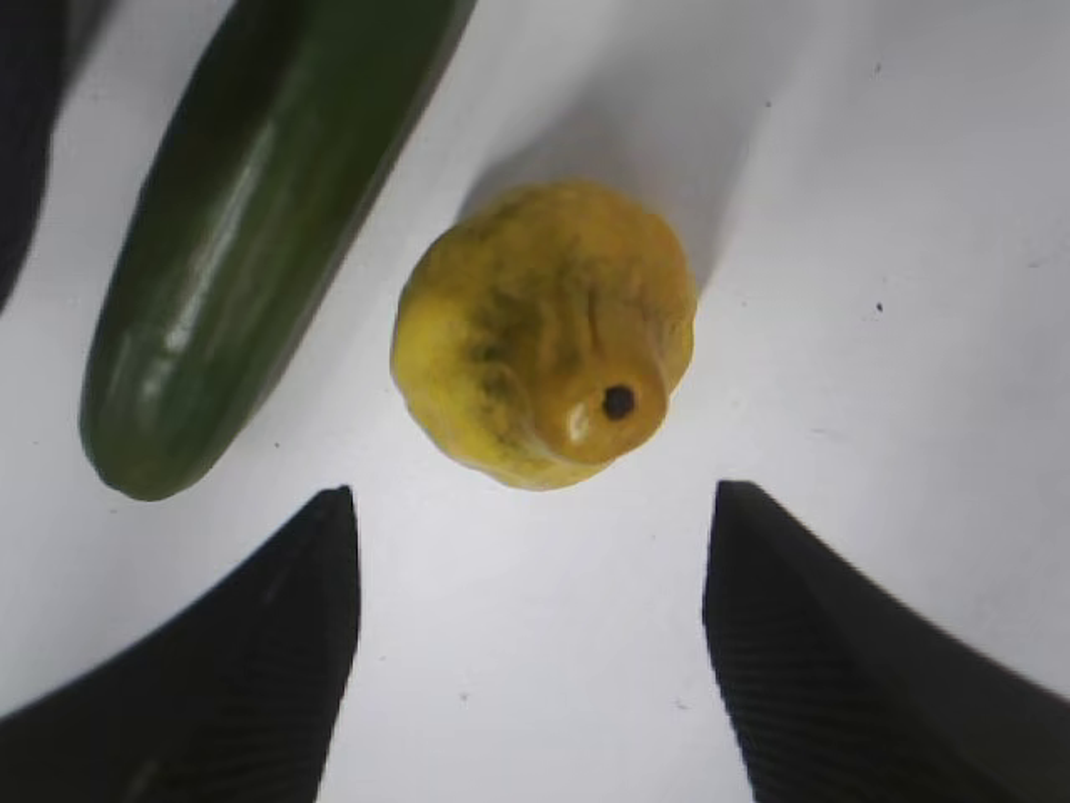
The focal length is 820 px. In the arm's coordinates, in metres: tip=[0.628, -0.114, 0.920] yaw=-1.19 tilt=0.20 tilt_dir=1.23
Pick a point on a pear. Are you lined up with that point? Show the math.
Pear: at (544, 335)
Spot straight below the gripper: (554, 455)
Offset right in the image ≈ -0.004 m
Offset up in the image ≈ 0.020 m
Image right, in the arm's axes = (cos(yaw), sin(yaw)) = (cos(-1.19), sin(-1.19)) = (0.372, -0.928)
Image up, in the arm's axes = (-sin(yaw), cos(yaw)) = (0.928, 0.372)
Move = offset right · image right + offset up · image up = -0.004 · (0.372, -0.928) + 0.020 · (0.928, 0.372) = (0.017, 0.011) m
Goal = tip + move = (0.628, -0.114) + (0.017, 0.011) = (0.645, -0.103) m
Length of the move = √(0.017² + 0.011²) = 0.02025 m
Lined up (within 0.02 m)? 0.02025 ≥ 0.02, so no
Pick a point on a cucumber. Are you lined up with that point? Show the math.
Cucumber: at (251, 235)
Spot straight below the gripper: (554, 455)
Offset right in the image ≈ -0.079 m
Offset up in the image ≈ 0.033 m
Image right, in the arm's axes = (cos(yaw), sin(yaw)) = (cos(-1.19), sin(-1.19)) = (0.372, -0.928)
Image up, in the arm's axes = (-sin(yaw), cos(yaw)) = (0.928, 0.372)
Move = offset right · image right + offset up · image up = -0.079 · (0.372, -0.928) + 0.033 · (0.928, 0.372) = (0.001, 0.086) m
Goal = tip + move = (0.628, -0.114) + (0.001, 0.086) = (0.629, -0.028) m
Length of the move = √(0.001² + 0.086²) = 0.086 m
Lined up (within 0.02 m)? 0.086 ≥ 0.02, so no
